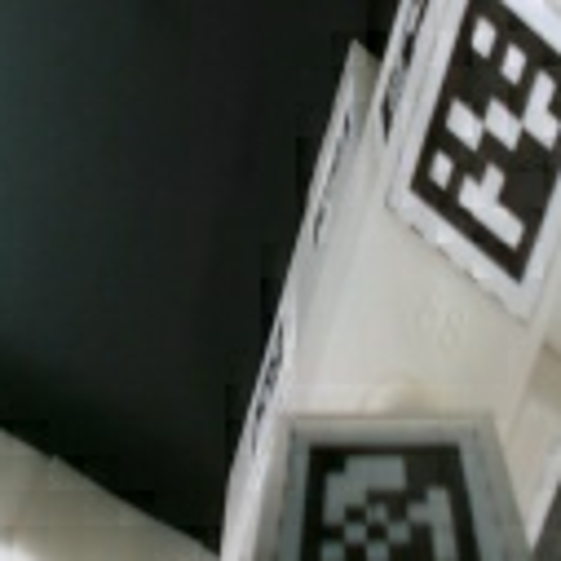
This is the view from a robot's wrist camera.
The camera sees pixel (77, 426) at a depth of 232 mm.
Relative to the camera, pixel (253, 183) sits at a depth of 210 mm.
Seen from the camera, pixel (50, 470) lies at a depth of 234 mm.
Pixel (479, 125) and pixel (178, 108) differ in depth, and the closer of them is pixel (479, 125).
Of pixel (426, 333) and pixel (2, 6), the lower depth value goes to pixel (426, 333).
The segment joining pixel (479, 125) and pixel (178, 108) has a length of 121 mm.
